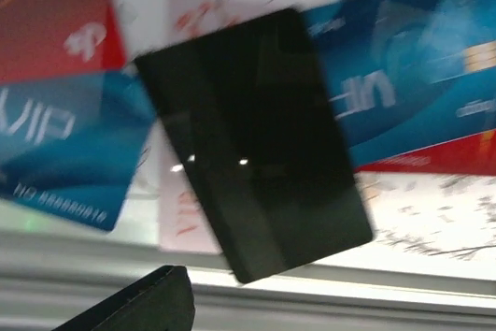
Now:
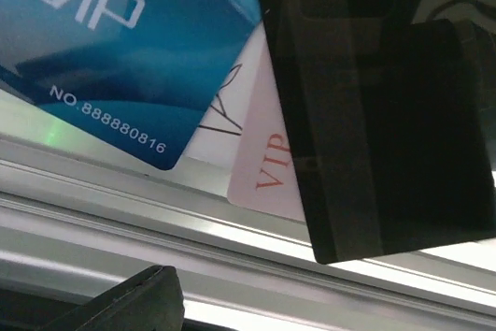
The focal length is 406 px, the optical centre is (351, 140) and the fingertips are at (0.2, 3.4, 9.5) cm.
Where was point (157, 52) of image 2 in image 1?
[87, 149]
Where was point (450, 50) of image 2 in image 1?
[290, 114]
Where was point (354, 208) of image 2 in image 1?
[255, 235]
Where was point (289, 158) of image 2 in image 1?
[198, 206]
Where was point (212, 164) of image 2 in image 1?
[143, 223]
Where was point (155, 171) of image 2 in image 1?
[104, 235]
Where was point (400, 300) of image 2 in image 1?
[340, 310]
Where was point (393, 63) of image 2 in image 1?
[253, 129]
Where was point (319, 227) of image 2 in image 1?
[232, 254]
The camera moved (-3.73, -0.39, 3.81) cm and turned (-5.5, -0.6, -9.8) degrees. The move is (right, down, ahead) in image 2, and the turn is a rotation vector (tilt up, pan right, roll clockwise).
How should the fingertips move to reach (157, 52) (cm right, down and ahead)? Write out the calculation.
Same point in image 1: (87, 149)
Lens distortion: small
Without the rotation = (87, 149) rotated by (5.5, 0.6, 9.8) degrees = (97, 65)
Disparity in x = 97 - 157 = -60 px
Pixels from centre = 97 - 351 = -254 px
Depth = (focal length * move right - pixels from centre * move ahead) / disparity = (406 * (-3.73) - (-254) * 3.81) / (-60) = (-1514.38 - (-967.74)) / (-60) = -546.64 / (-60) = 9.1 cm
Right of the camera = (x - centre x) * depth / focal length = (157 - 351) * 9.1 / 406 = -4.3 cm
Down from the camera = (y - centre y) * depth / focal length = (52 - 140) * 9.1 / 406 = -2.0 cm
From the fingertips = (right, down, depth) - fingertips = (-4.3, -2.0, 9.1) - (0.2, 3.4, 9.5) = (-4.5, -5.4, -0.4) cm
If I closed now, would that point be between the fingertips? no
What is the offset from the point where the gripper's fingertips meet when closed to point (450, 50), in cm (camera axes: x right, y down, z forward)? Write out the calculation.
Same point in image 1: (290, 114)
Lens distortion: small
Without the rotation = (290, 114) rotated by (5.5, 0.6, 9.8) degrees = (302, 65)
Disparity in x = 302 - 450 = -148 px
Pixels from centre = 302 - 351 = -49 px
Depth = (focal length * move right - pixels from centre * move ahead) / disparity = (406 * (-3.73) - (-49) * 3.81) / (-148) = (-1514.38 - (-186.69)) / (-148) = -1327.69 / (-148) = 9.0 cm
Right of the camera = (x - centre x) * depth / focal length = (450 - 351) * 9.0 / 406 = 2.2 cm
Down from the camera = (y - centre y) * depth / focal length = (50 - 140) * 9.0 / 406 = -2.0 cm
From the fingertips = (right, down, depth) - fingertips = (2.2, -2.0, 9.0) - (0.2, 3.4, 9.5) = (2.0, -5.4, -0.5) cm
If I closed now, would that point be between the fingertips? no
